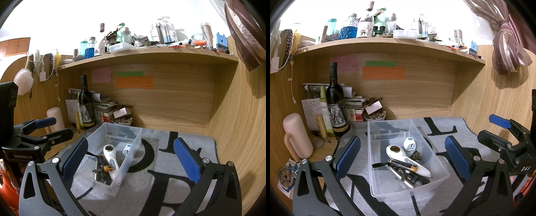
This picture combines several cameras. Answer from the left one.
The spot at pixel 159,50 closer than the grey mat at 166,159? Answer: Yes
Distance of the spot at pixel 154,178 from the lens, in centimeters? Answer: 24.2 cm
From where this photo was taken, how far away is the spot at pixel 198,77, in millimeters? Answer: 387 mm
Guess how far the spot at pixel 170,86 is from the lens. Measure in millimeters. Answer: 459 mm
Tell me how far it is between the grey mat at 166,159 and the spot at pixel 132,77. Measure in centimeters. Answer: 41.7 cm
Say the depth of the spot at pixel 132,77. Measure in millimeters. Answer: 517 mm
